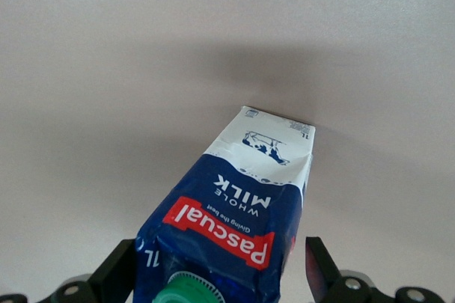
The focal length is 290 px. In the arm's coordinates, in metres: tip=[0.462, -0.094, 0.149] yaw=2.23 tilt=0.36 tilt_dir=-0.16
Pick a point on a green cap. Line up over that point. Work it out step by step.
Green cap: at (187, 296)
Going straight down, the gripper lands at: (267, 146)
Offset right in the image ≈ 0.001 m
Offset up in the image ≈ 0.011 m, after correcting for the viewing angle (in raw pixels, the point is below the landing spot)
Image right, in the arm's axes = (cos(yaw), sin(yaw)) = (cos(2.23), sin(2.23)) = (-0.612, 0.790)
Image up, in the arm's axes = (-sin(yaw), cos(yaw)) = (-0.790, -0.612)
Move = offset right × image right + offset up × image up = 0.001 × (-0.612, 0.790) + 0.011 × (-0.790, -0.612) = (-0.009, -0.006) m
New position = tip + move = (0.462, -0.094) + (-0.009, -0.006) = (0.453, -0.100) m
Distance to move = √((-0.009)² + (-0.006)²) = 0.011 m
Already lined up (within 0.02 m)? 0.011 < 0.02, so yes
